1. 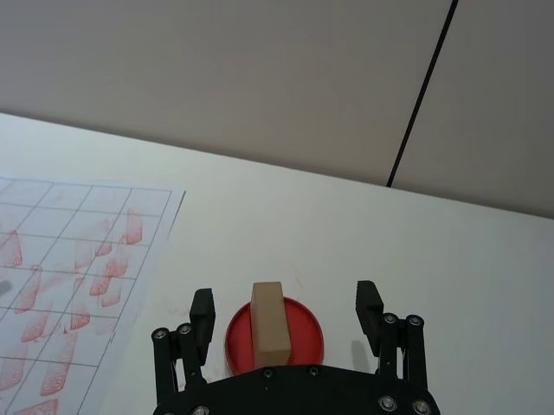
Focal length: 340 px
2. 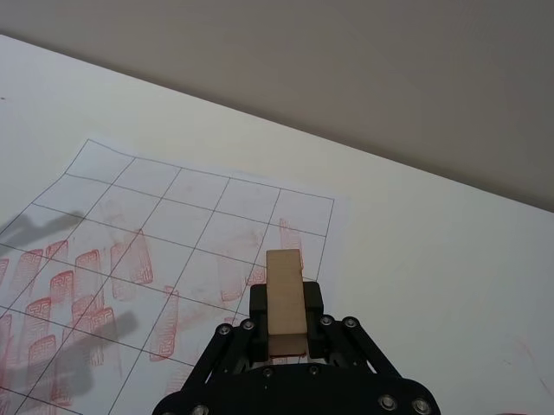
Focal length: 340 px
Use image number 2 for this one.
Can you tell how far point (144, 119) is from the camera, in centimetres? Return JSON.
{"value_cm": 28.8}
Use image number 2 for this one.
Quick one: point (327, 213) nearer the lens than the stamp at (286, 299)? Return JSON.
{"value": false}
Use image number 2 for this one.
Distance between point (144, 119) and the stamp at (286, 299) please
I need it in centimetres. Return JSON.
{"value_cm": 21.2}
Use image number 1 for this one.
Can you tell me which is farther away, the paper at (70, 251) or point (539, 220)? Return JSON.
{"value": "point (539, 220)"}
